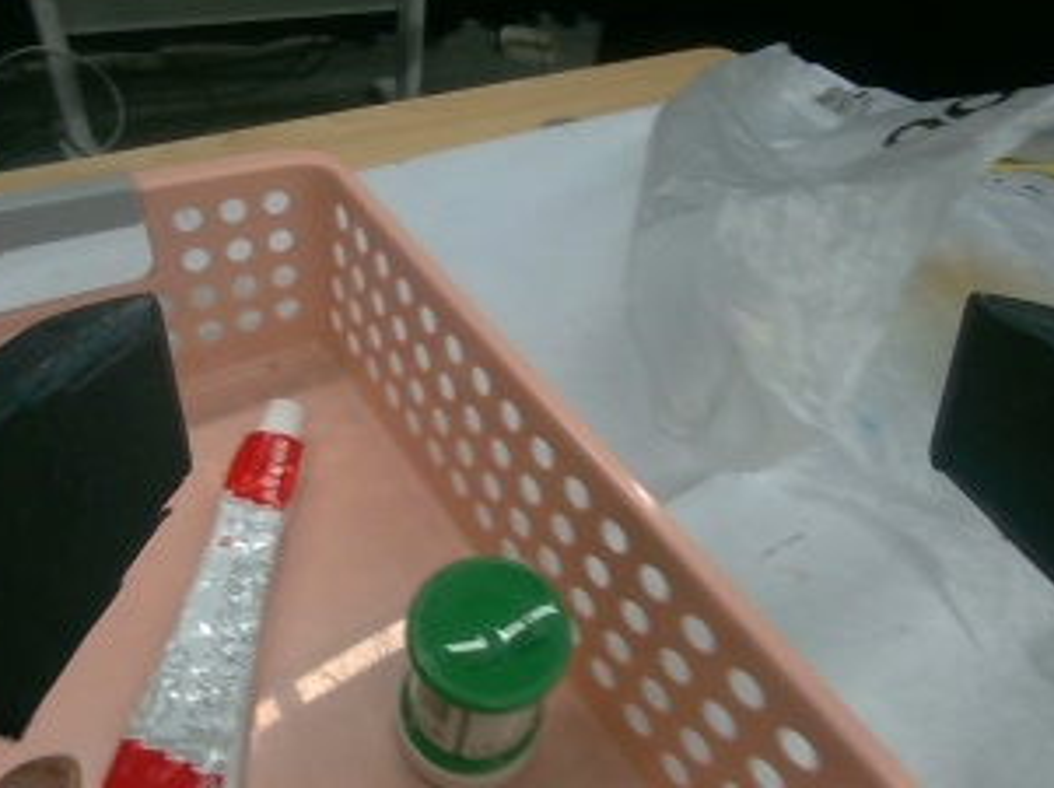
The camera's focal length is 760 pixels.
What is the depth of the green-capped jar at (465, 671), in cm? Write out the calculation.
Real size ≈ 3.5 cm
Edge pixels: (408, 666), (561, 680)
Apparent size = √((561 − 408)² + (680 − 666)²) = 154 px
Distance = focal length × real size ÷ apparent size = 760 × 3.5 ÷ 154 = 17.3 cm
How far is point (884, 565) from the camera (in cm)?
27.9
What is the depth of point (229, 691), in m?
0.200
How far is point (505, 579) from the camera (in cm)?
18.8
